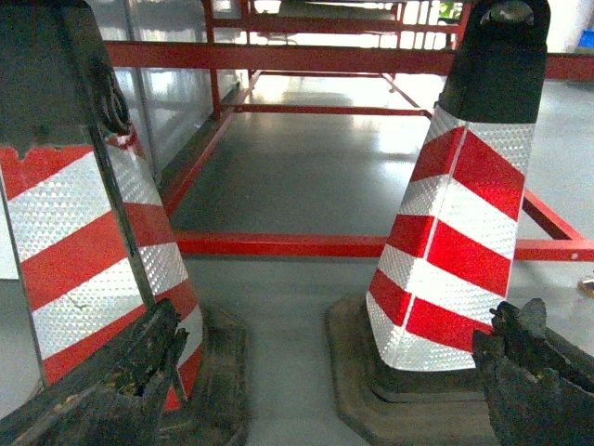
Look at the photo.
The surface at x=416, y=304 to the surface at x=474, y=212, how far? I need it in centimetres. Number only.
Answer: 16.6
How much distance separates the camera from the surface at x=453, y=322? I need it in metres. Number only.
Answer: 0.602
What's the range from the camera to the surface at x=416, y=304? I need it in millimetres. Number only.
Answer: 585
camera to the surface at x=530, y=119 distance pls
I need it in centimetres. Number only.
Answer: 47.8
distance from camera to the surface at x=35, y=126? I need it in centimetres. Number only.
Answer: 36.5
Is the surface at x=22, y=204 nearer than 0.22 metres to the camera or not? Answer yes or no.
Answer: no
